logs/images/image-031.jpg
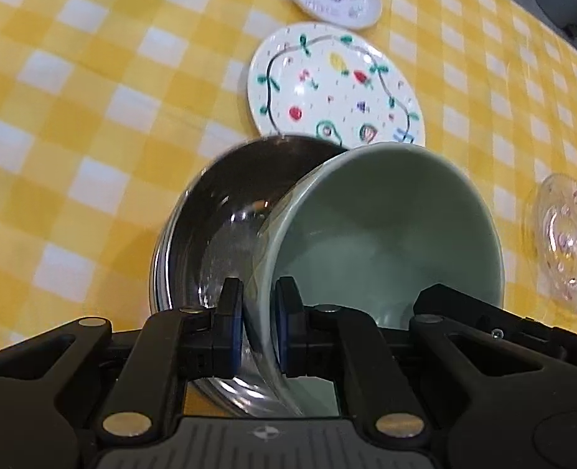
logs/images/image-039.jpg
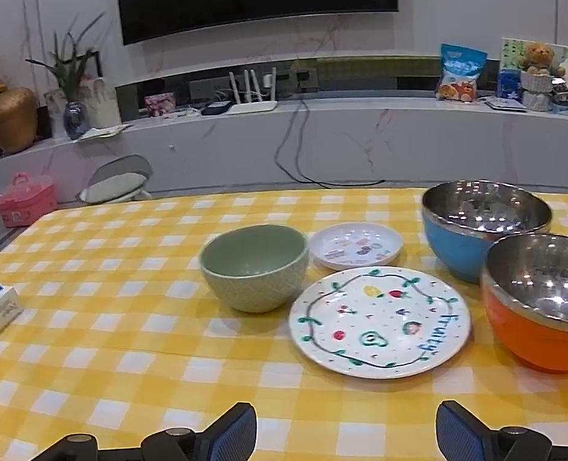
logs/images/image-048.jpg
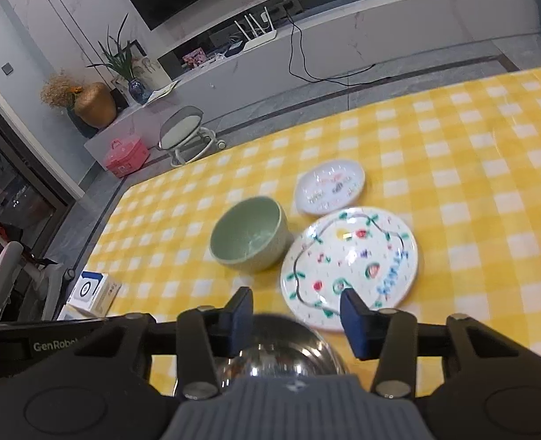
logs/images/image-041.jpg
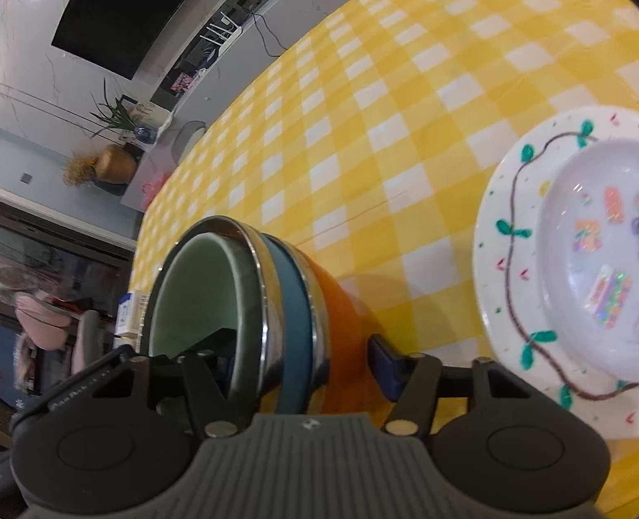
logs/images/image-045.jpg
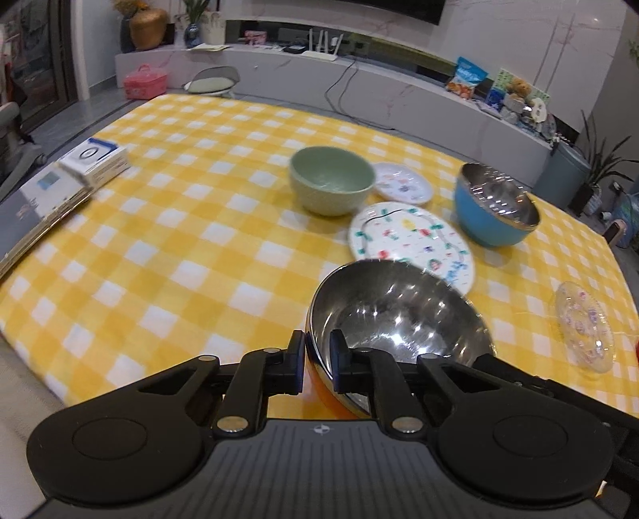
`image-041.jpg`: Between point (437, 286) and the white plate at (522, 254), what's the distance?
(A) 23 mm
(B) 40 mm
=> (B)
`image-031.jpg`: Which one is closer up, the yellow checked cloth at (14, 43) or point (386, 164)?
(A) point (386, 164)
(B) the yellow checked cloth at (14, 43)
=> (A)
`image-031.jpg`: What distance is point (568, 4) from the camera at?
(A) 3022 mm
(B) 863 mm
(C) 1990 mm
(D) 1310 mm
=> (D)
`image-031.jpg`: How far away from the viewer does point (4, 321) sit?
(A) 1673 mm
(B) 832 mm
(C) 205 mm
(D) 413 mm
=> (C)
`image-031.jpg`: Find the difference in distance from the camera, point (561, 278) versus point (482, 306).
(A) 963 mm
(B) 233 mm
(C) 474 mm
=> (B)
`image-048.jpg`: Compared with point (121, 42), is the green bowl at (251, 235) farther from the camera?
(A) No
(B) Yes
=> (A)
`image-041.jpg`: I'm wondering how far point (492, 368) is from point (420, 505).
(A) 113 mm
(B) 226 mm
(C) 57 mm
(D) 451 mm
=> (C)
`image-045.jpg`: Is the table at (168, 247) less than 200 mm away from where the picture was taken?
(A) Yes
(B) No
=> (B)
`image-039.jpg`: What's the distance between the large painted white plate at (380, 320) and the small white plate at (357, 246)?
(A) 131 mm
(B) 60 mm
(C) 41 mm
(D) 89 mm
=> (A)
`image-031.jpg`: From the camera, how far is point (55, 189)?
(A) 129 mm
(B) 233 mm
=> (B)
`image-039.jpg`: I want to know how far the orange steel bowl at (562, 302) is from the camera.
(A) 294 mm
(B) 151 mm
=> (A)
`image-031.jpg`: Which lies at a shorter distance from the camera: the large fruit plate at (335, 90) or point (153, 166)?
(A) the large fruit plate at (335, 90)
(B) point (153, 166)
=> (B)
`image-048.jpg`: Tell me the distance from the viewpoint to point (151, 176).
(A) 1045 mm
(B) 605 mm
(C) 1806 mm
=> (C)
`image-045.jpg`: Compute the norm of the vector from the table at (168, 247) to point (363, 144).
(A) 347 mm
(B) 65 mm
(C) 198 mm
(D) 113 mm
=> (A)
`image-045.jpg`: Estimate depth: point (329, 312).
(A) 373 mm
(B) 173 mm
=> (B)
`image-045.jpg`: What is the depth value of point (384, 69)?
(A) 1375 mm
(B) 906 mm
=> (A)
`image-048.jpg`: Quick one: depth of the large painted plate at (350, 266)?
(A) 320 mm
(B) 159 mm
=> (A)
